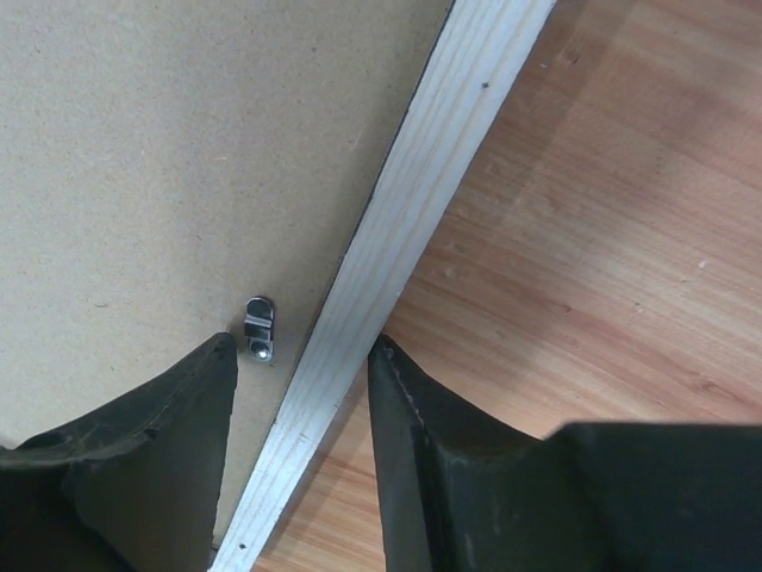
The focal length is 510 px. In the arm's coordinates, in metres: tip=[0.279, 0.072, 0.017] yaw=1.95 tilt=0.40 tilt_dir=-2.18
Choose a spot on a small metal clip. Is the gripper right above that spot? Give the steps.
Small metal clip: pixel (258, 322)
Going straight down, the gripper lands at: (305, 327)
Offset right in the image ~ -0.015 m
Offset up in the image ~ 0.001 m
Image right, in the arm's axes = (cos(yaw), sin(yaw)) = (cos(1.95), sin(1.95)) = (-0.370, 0.929)
Image up, in the arm's axes = (-sin(yaw), cos(yaw)) = (-0.929, -0.370)
Move = offset right * image right + offset up * image up = -0.015 * (-0.370, 0.929) + 0.001 * (-0.929, -0.370) = (0.005, -0.014) m
New position = tip + move = (0.279, 0.072) + (0.005, -0.014) = (0.284, 0.058) m
Distance to move = sqrt(0.005**2 + (-0.014)**2) = 0.015 m
Lined up (within 0.02 m)? 0.015 < 0.02, so yes
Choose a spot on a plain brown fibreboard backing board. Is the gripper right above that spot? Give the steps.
Plain brown fibreboard backing board: pixel (101, 161)
Going straight down, the gripper lands at: (305, 327)
Offset right in the image ~ -0.058 m
Offset up in the image ~ 0.049 m
Image right, in the arm's axes = (cos(yaw), sin(yaw)) = (cos(1.95), sin(1.95)) = (-0.370, 0.929)
Image up, in the arm's axes = (-sin(yaw), cos(yaw)) = (-0.929, -0.370)
Move = offset right * image right + offset up * image up = -0.058 * (-0.370, 0.929) + 0.049 * (-0.929, -0.370) = (-0.024, -0.072) m
New position = tip + move = (0.279, 0.072) + (-0.024, -0.072) = (0.255, 0.000) m
Distance to move = sqrt((-0.024)**2 + (-0.072)**2) = 0.076 m
Lined up (within 0.02 m)? 0.076 >= 0.02, so no
